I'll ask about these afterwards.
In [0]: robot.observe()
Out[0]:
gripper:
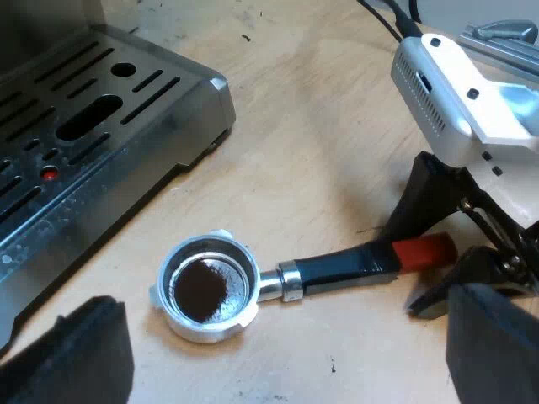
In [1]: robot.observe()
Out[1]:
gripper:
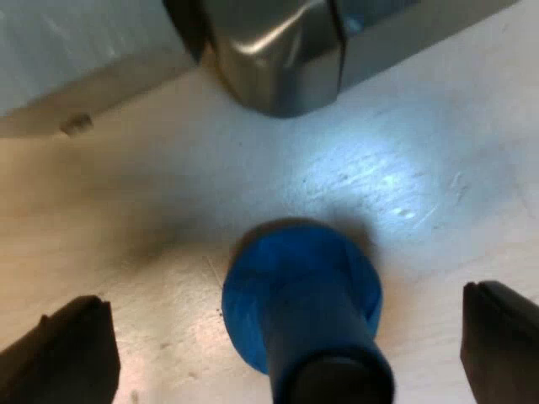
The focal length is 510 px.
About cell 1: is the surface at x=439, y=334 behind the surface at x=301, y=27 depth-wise Yes.
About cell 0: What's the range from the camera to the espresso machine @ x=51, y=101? It's roughly 0.361 meters from the lens.
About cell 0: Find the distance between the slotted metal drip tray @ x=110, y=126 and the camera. Looks like 0.350 meters.
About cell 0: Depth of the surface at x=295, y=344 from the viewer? Looks like 0.320 meters.
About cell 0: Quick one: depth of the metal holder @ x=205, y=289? 0.315 meters, roughly.
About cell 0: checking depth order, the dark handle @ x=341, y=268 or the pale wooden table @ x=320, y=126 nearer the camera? The dark handle is closer to the camera.
